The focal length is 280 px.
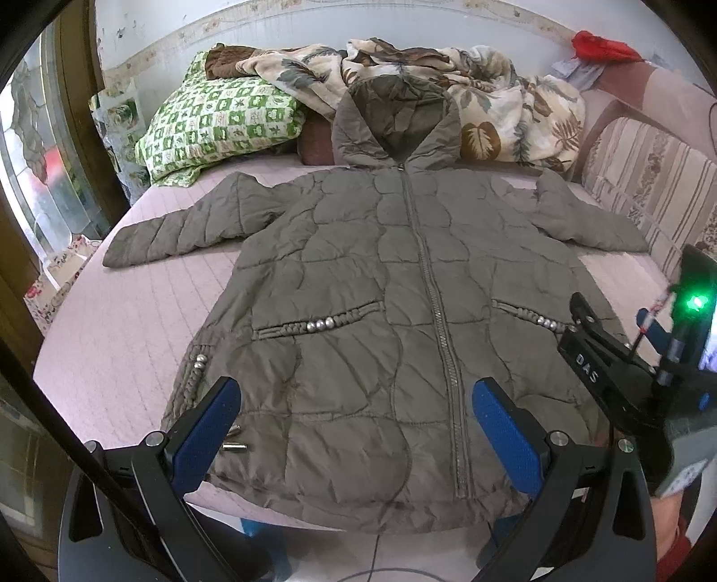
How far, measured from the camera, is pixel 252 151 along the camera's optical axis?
615 millimetres

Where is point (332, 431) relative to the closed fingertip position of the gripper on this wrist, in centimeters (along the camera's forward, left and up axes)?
(7.0, 2.0, -6.9)

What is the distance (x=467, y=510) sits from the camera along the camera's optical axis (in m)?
0.16

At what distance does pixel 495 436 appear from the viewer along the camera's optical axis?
83 mm

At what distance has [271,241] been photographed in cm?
36.3

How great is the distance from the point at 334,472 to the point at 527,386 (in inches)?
7.11

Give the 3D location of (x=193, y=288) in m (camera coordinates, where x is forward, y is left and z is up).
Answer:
(0.357, 0.241, 0.017)

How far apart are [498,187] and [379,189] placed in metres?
0.25

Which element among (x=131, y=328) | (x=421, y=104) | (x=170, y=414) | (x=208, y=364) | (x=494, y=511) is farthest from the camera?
(x=421, y=104)

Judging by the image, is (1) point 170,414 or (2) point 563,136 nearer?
(1) point 170,414

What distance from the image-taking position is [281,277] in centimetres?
32.0

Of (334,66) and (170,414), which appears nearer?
(170,414)

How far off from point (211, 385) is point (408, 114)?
2.071ft

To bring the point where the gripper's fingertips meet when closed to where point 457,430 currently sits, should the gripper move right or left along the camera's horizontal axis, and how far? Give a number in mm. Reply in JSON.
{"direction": "right", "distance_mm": 80}

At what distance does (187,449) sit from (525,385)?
25.2 cm

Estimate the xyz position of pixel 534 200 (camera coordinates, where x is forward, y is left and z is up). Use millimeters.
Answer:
(411, -329, 185)

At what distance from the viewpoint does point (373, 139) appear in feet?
1.69

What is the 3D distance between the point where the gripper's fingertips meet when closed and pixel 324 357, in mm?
123

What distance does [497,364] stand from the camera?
0.747 ft

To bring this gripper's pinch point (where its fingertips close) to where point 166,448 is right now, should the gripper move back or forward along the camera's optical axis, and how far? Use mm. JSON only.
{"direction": "back", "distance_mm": 72}

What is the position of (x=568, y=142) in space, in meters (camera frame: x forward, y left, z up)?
(0.525, -0.616, 0.461)

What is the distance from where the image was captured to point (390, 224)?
397mm

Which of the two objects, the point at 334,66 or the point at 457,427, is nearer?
the point at 457,427

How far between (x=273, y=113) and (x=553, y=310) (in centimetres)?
65.0

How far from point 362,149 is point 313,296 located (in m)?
0.40

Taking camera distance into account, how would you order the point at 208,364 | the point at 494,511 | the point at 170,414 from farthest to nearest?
the point at 208,364, the point at 170,414, the point at 494,511

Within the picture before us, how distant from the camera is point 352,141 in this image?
51.6cm
